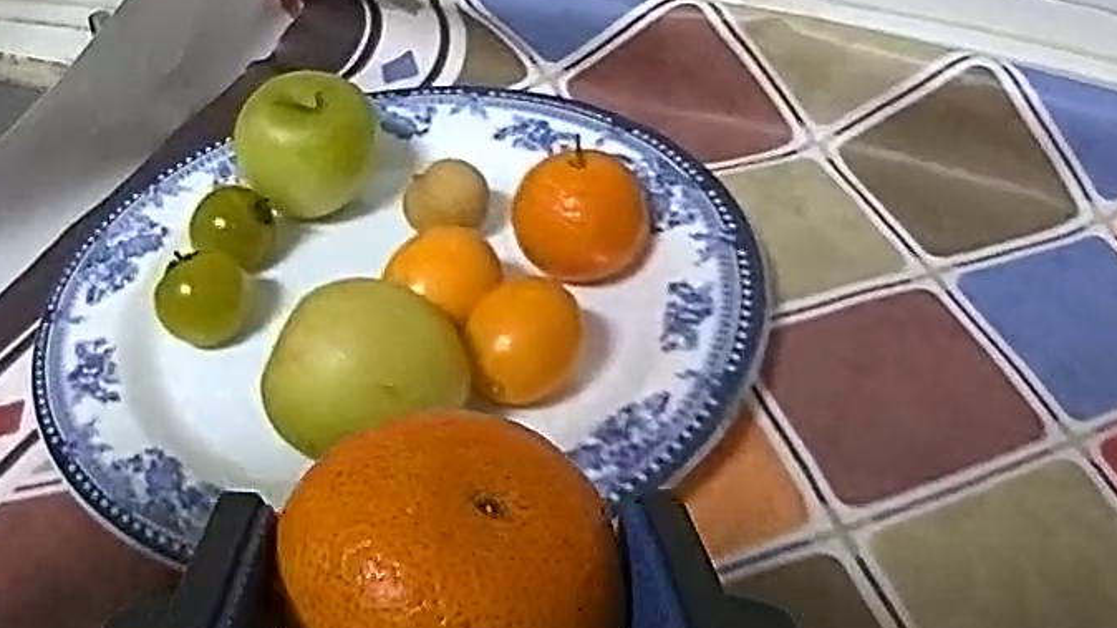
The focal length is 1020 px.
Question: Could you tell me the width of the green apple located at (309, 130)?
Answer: The span of the green apple located at (309, 130) from edge to edge is 1.8in.

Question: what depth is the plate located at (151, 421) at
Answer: The distance from the camera to the plate located at (151, 421) comes out to 10.9in.

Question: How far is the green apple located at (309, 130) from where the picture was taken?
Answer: Looking through the camera, the green apple located at (309, 130) is about 12.7in away.

